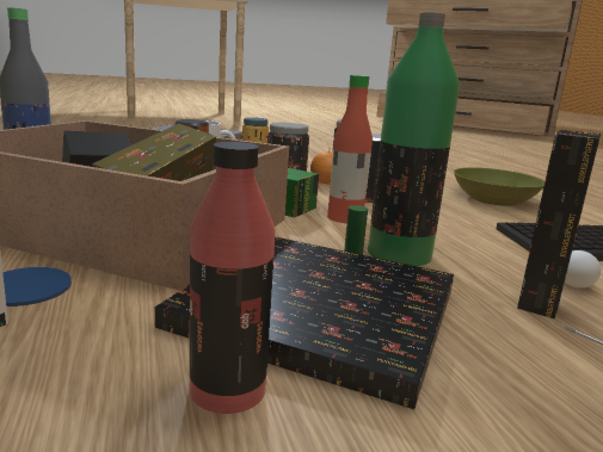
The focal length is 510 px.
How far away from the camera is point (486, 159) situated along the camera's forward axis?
1.534 m

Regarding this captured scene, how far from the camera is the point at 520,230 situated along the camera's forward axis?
79.6 centimetres

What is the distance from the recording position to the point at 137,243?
55.0 centimetres

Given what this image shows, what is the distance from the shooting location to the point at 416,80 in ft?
1.959

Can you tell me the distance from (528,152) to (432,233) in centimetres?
125.1

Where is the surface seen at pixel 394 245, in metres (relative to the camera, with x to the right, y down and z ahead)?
(0.120, 0.025, 0.661)

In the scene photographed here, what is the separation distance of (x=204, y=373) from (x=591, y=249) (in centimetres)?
62.1

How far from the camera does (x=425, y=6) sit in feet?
7.014

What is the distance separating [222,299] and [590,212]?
2.975 ft

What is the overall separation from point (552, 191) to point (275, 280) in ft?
0.978

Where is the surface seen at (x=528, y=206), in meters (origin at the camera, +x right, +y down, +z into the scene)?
(0.445, -0.038, 1.013)

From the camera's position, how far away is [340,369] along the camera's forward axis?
15.90 inches

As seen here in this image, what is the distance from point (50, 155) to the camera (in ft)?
2.723

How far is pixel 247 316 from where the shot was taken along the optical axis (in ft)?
1.137
